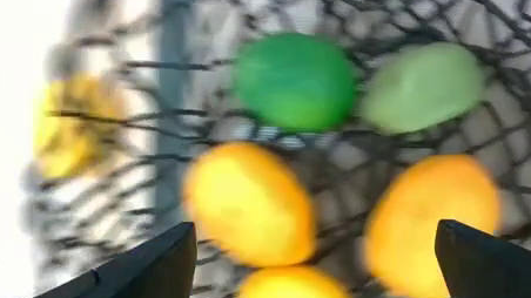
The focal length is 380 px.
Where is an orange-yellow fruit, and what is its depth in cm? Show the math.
Location: (247, 200)
Endpoints: (201, 156), (305, 260)
Size in pixels = sqrt((305 - 201)**2 + (260 - 156)**2) = 147 px
Real size ~ 8.0 cm
Depth = focal length * real size / size in pixels = 380 * 8.0 / 147 = 20.7 cm
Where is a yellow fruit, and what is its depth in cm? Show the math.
Location: (445, 188)
Endpoints: (387, 288), (476, 160)
Size in pixels = sqrt((476 - 387)**2 + (288 - 160)**2) = 156 px
Real size ~ 7.6 cm
Depth = focal length * real size / size in pixels = 380 * 7.6 / 156 = 18.5 cm
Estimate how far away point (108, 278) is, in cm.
7.1
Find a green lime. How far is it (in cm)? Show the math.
Location: (294, 82)
Endpoints: (234, 82), (354, 82)
Size in pixels = 354 - 234 = 120 px
Real size ~ 6.1 cm
Depth = focal length * real size / size in pixels = 380 * 6.1 / 120 = 19.3 cm
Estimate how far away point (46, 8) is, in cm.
27.3
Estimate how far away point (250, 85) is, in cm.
18.8
